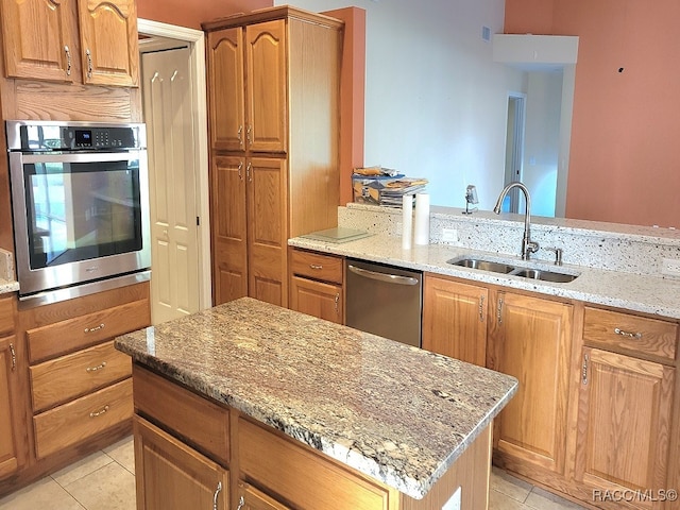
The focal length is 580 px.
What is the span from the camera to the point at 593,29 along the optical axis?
249 inches

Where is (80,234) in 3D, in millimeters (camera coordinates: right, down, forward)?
(-1193, -95, 2643)

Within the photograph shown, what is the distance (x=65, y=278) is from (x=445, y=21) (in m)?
4.54

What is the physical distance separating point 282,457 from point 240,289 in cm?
251

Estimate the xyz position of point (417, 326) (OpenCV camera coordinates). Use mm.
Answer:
(391, 364, 2922)

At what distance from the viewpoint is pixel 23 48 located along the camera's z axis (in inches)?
91.2

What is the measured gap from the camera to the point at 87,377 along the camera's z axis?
9.05 feet

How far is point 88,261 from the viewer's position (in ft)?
8.81

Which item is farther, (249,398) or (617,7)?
(617,7)

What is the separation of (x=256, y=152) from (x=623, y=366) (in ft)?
7.57

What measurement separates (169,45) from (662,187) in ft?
16.5

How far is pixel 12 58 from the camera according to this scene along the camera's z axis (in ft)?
7.51

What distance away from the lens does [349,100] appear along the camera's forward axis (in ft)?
11.8

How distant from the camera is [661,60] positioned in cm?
589

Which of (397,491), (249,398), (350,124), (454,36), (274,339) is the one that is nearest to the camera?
(397,491)

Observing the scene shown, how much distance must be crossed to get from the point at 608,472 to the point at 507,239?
123 cm

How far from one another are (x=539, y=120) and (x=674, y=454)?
6.73m

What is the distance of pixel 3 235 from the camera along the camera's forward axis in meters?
2.45

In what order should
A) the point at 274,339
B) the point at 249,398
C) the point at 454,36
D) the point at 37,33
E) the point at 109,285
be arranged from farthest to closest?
the point at 454,36 > the point at 109,285 > the point at 37,33 > the point at 274,339 > the point at 249,398

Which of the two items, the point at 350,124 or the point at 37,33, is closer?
the point at 37,33

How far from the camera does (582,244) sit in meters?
2.83

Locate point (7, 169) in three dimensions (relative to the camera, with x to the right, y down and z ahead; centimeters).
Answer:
(-136, -35, 235)

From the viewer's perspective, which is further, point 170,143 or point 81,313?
point 170,143
